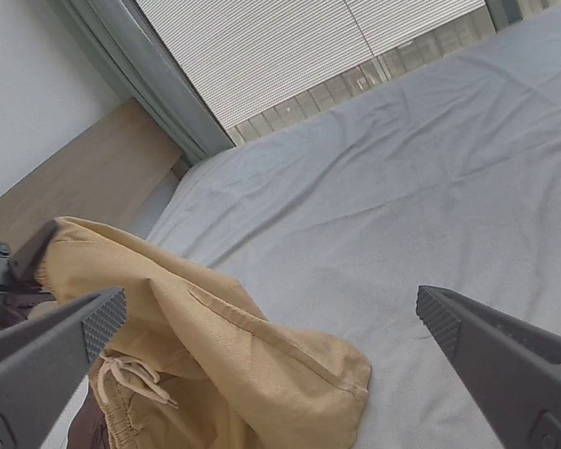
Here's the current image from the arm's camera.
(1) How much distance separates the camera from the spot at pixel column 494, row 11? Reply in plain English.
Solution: 887 millimeters, roughly.
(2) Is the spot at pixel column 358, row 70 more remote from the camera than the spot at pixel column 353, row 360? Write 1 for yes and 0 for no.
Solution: 1
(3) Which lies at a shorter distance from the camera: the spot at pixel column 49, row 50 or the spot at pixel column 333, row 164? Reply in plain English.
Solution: The spot at pixel column 333, row 164 is in front.
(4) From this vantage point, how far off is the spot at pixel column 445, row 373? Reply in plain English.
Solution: About 386 millimeters.
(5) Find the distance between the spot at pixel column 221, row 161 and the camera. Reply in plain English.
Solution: I'd say 1428 millimeters.
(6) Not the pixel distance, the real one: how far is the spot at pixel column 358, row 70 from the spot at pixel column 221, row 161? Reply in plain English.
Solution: ~741 millimeters
